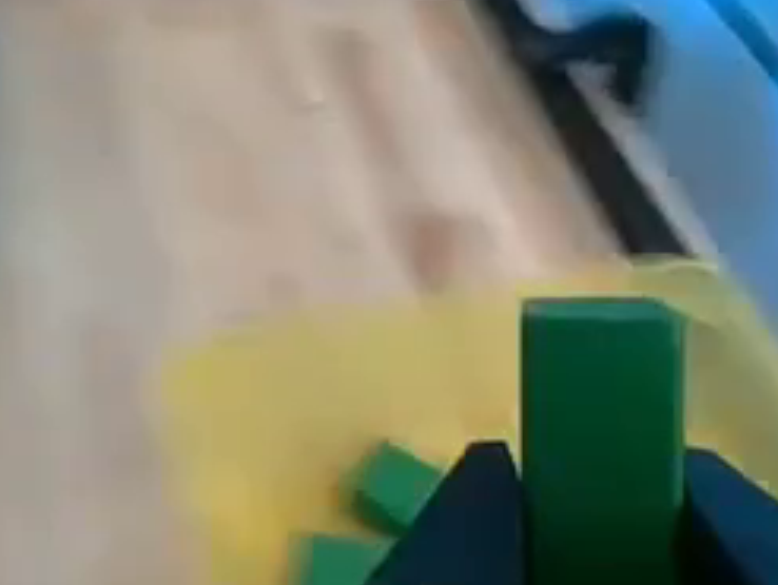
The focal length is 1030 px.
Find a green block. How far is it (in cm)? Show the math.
Location: (393, 479)
Endpoints: (366, 524), (414, 453)
Size in the image = sqrt((414 - 366)^2 + (524 - 453)^2) = 86 px
Physical size ≈ 2.6 cm
Depth = focal length * physical size / size in the image = 1030 * 2.6 / 86 = 31.1 cm
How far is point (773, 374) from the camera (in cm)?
33.9
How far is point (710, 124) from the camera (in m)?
2.256
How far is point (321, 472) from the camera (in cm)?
33.2
